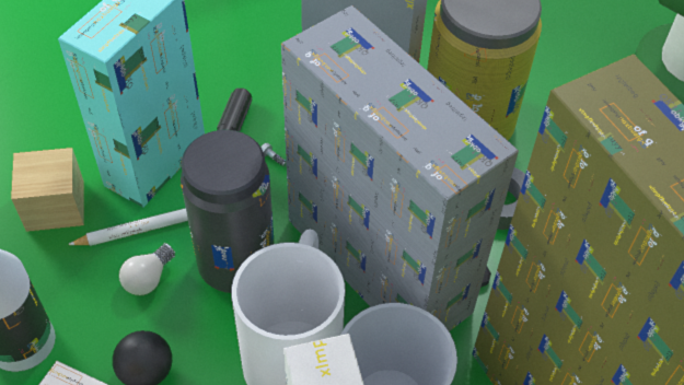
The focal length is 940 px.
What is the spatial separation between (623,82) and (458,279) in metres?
0.23

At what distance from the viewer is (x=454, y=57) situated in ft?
2.48

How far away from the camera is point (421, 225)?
604mm

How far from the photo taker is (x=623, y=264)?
485mm

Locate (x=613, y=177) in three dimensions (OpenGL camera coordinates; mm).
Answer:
(135, 7, -463)

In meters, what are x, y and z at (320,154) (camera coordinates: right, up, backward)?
(-0.015, 0.027, -0.675)

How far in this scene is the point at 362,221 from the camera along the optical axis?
0.68m

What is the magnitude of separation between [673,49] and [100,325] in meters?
0.55

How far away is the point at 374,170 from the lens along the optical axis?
61.7 cm

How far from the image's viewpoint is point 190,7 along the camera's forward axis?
0.95 metres

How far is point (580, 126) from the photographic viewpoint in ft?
1.55

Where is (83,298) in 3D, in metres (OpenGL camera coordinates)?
(-0.202, -0.083, -0.752)

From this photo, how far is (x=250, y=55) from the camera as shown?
912mm

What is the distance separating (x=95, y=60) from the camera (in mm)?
669

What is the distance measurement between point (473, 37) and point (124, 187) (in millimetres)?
311

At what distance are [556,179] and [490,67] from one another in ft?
0.84
